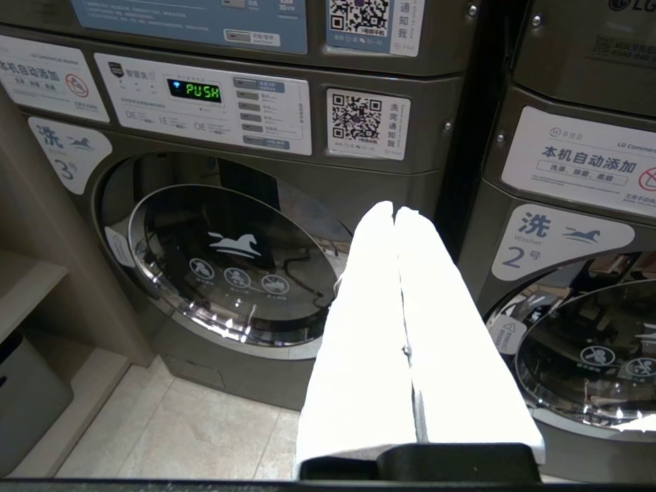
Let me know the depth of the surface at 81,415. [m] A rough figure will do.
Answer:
Around 1.23 metres
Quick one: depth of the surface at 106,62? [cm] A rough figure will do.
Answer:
Around 57 centimetres
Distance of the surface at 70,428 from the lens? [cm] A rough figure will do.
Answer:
Around 121 centimetres
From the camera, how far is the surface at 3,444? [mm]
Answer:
Around 1085 millimetres
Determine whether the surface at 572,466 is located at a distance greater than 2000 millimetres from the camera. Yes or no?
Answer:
No
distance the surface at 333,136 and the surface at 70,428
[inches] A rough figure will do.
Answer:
Around 44 inches
